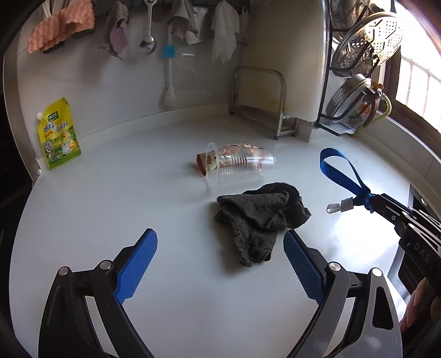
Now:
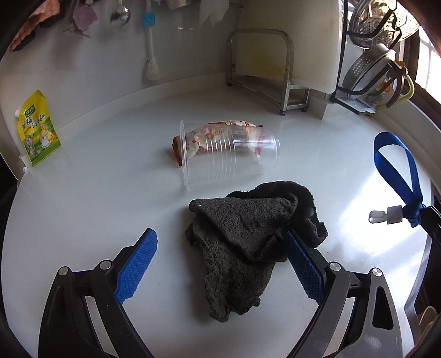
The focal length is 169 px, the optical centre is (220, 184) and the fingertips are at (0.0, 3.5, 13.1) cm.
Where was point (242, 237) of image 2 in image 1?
[255, 215]
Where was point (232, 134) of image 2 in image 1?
[242, 153]
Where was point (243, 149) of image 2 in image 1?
[249, 164]
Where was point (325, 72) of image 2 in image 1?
[310, 105]
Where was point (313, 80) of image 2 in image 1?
[300, 111]
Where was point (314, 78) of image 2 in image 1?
[301, 110]
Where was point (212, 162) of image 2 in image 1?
[228, 173]
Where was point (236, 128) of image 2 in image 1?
[244, 149]
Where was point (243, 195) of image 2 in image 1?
[253, 192]
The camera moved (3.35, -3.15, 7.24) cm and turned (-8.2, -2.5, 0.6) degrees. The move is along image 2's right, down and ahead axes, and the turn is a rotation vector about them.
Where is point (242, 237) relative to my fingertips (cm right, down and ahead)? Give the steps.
Same point in image 1: (255, 215)
Lens distortion: small
Without the rotation = (255, 215) rotated by (8.2, 2.5, -0.6) degrees = (262, 190)
Disparity in y = 190 - 237 = -47 px
Pixels from centre = 190 - 184 = 6 px
Depth = (focal length * move down - pixels from centre * move ahead) / disparity = (169 * (-3.15) - 6 * 7.24) / (-47) = (-532.35 - 43.44) / (-47) = -575.79 / (-47) = 12.3 cm
Right of the camera ≈ 1.6 cm
Down from the camera ≈ 4.0 cm
From the fingertips = (right, down, depth) - fingertips = (1.6, 4.0, 12.3) - (0.0, 3.5, 13.1) = (1.6, 0.5, -0.8) cm
If I closed now, would that point be between the fingertips? yes
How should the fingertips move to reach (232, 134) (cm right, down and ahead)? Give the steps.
Same point in image 1: (242, 153)
Lens distortion: small
Without the rotation = (242, 153) rotated by (8.2, 2.5, -0.6) degrees = (250, 127)
Disparity in x = 250 - 232 = 18 px
Pixels from centre = 250 - 220 = 30 px
Depth = (focal length * move right - pixels from centre * move ahead) / disparity = (169 * 3.35 - 30 * 7.24) / 18 = (566.15 - 217.2) / 18 = 348.95 / 18 = 19.4 cm
Right of the camera ≈ 1.4 cm
Down from the camera ≈ -5.9 cm
From the fingertips = (right, down, depth) - fingertips = (1.4, -5.9, 19.4) - (0.0, 3.5, 13.1) = (1.4, -9.4, 6.3) cm
If I closed now, would that point be between the fingertips? no
